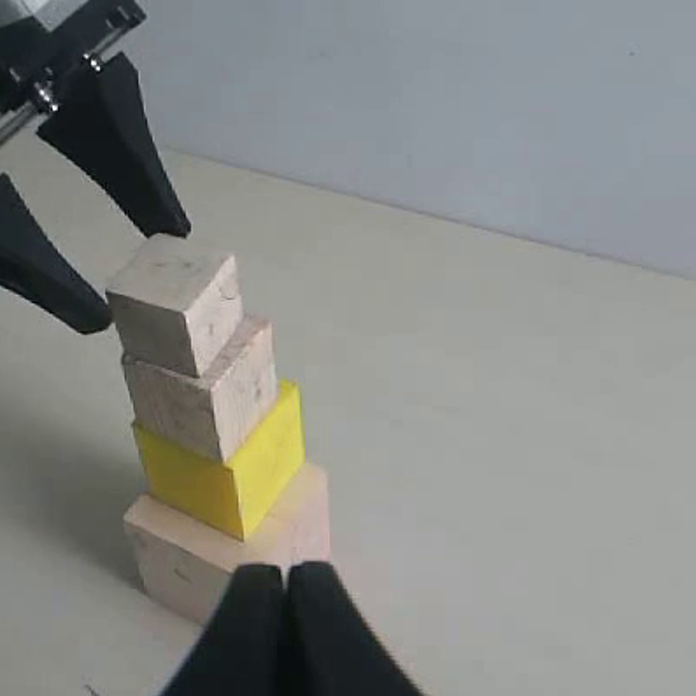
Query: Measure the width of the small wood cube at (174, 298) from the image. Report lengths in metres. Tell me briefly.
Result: My estimate is 0.057 meters.
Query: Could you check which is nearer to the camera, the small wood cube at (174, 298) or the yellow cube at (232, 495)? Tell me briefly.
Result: The small wood cube sits closer.
